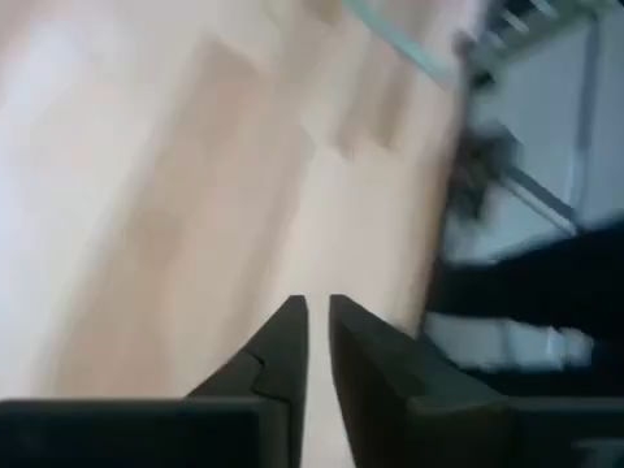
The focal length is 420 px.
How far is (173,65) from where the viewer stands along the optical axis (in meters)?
0.28

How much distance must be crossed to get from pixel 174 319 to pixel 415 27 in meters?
0.35

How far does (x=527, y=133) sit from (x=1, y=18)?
2.09 meters

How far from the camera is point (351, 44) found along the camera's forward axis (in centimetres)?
36.8

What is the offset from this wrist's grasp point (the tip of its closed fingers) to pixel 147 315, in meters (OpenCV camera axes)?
(-0.100, 0.028, 0.133)

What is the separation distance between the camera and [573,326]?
0.73 m

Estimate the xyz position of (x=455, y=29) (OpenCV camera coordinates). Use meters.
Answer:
(0.148, -0.212, 0.447)

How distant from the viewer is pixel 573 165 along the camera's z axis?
6.885 feet

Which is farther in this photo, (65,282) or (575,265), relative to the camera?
(575,265)

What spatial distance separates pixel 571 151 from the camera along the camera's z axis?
211.3 cm

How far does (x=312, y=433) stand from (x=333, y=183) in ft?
0.59

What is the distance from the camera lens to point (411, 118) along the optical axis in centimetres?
38.8

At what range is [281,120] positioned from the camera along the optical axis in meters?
0.32

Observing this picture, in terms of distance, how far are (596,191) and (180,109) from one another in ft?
7.88

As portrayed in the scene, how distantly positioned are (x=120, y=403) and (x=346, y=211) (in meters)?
0.30

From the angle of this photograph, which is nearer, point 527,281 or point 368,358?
point 368,358

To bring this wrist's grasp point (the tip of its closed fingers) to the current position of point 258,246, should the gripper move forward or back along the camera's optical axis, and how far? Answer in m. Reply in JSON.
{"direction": "forward", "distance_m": 0.179}

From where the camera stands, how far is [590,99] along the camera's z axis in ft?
7.54

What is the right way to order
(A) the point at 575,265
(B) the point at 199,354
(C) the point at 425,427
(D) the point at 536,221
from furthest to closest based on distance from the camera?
(D) the point at 536,221 > (A) the point at 575,265 > (B) the point at 199,354 > (C) the point at 425,427

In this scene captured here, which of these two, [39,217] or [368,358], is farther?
[39,217]

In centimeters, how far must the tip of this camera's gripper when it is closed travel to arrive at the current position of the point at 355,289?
21.8

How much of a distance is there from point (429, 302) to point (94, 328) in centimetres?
25.8

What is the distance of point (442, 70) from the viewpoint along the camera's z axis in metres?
0.42

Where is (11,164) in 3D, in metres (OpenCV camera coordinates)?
(-0.166, -0.038, 0.219)

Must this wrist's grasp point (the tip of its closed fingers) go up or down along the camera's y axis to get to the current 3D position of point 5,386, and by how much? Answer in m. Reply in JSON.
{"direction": "down", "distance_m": 0.058}

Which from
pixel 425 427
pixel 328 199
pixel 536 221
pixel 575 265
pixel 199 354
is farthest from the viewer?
pixel 536 221

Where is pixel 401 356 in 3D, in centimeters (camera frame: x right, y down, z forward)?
(1.5, 2.1, 7.2)
